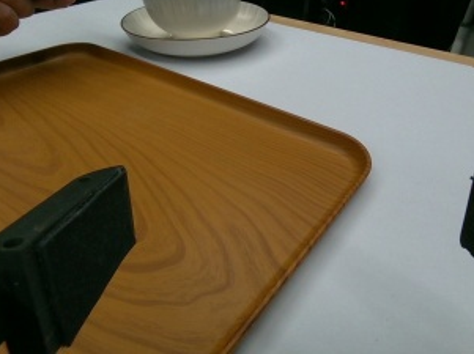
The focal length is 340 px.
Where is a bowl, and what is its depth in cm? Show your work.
Pixel: (192, 3)
Endpoints: (145, 7), (238, 7)
Span in pixels = 238 - 145 = 93 px
Physical span ≈ 10.9 cm
Depth = focal length · physical span / span in pixels = 340 · 10.9 / 93 = 39.8 cm
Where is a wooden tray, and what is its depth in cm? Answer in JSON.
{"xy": [246, 175], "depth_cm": 24.0}
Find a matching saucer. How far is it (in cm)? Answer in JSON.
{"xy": [230, 40], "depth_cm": 37.9}
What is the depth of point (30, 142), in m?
0.261
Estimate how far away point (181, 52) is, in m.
0.378
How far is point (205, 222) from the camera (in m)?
0.206
